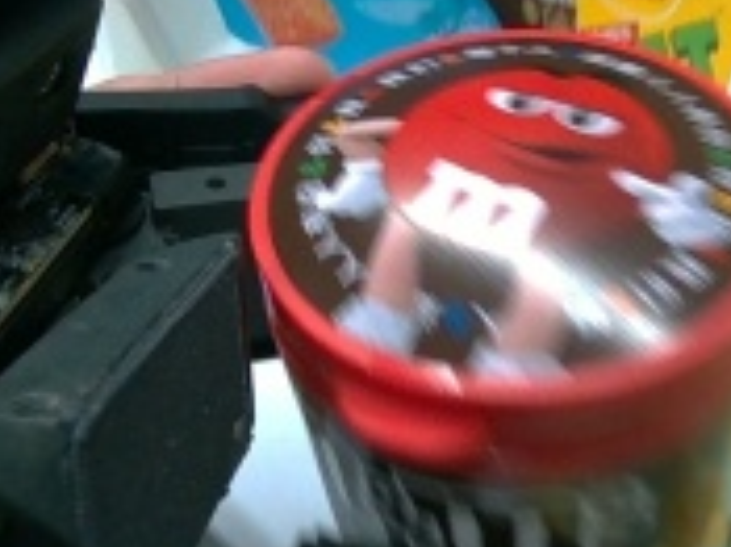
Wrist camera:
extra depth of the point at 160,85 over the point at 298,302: 0.11 metres
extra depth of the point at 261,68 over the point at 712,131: 0.11 metres
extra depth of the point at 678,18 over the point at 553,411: 0.18 metres
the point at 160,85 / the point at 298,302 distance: 0.12 metres
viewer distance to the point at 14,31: 0.11 metres
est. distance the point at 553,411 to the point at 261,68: 0.14 metres
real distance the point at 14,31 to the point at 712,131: 0.08 metres
